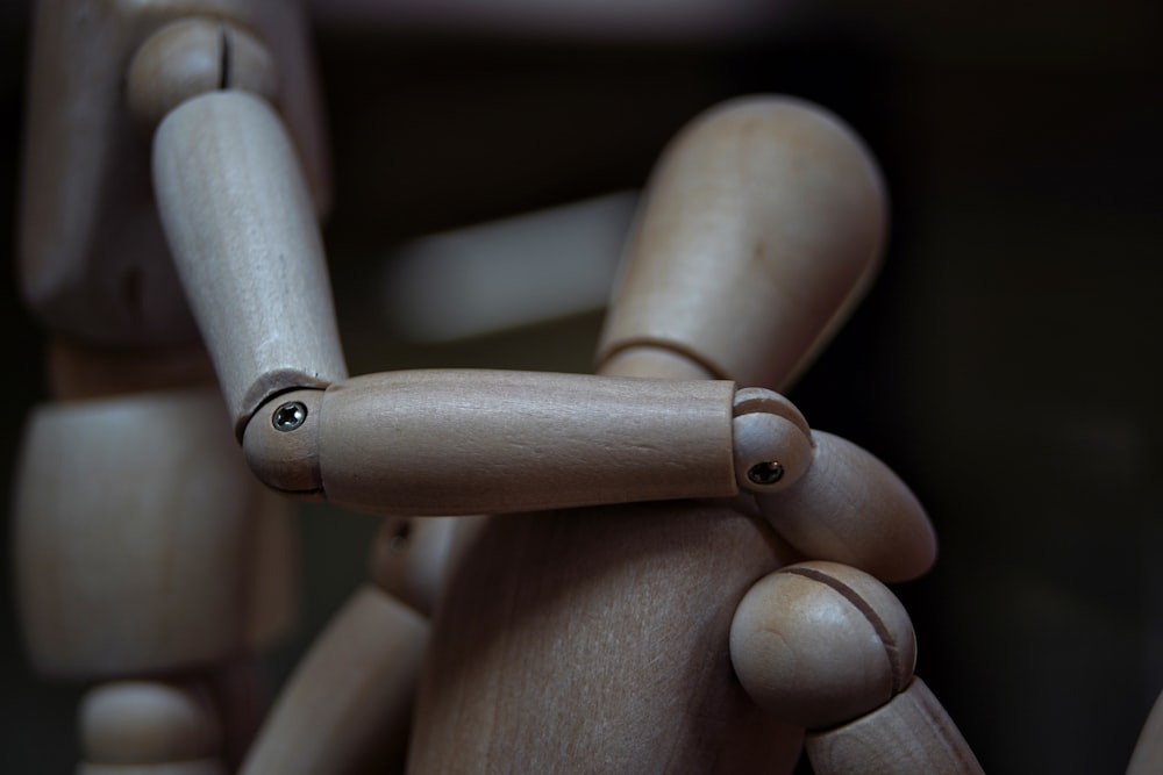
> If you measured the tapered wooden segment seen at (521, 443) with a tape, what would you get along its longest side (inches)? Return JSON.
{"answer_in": 1.6}
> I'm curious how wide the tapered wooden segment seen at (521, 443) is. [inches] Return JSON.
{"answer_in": 0.5}
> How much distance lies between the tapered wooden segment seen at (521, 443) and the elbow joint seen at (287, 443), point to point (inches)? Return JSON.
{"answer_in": 0.9}
